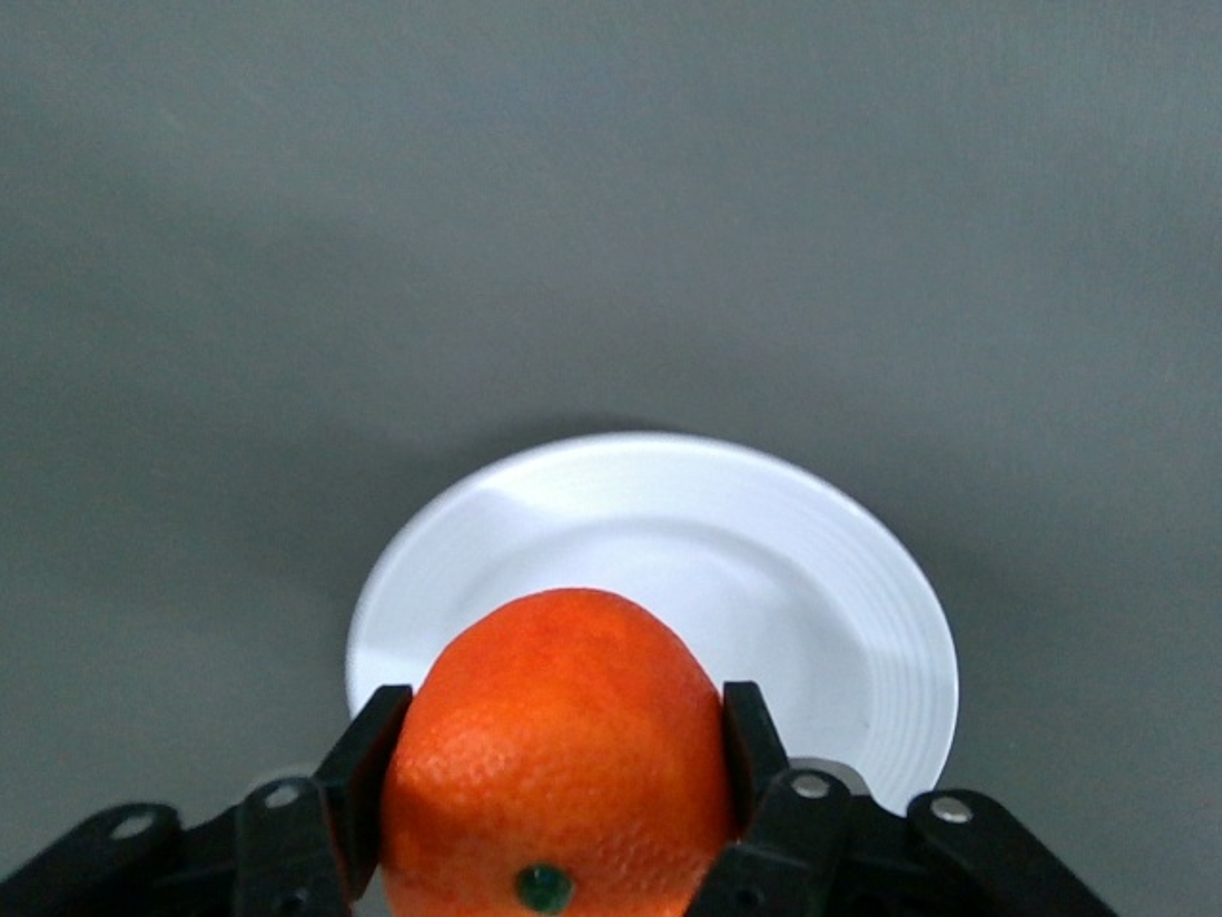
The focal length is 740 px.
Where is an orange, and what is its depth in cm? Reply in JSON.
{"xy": [558, 772], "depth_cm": 12.1}
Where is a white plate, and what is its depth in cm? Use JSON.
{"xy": [787, 587], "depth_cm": 26.6}
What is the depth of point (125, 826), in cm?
10.2
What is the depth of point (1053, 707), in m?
0.30
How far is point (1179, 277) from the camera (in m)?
0.23
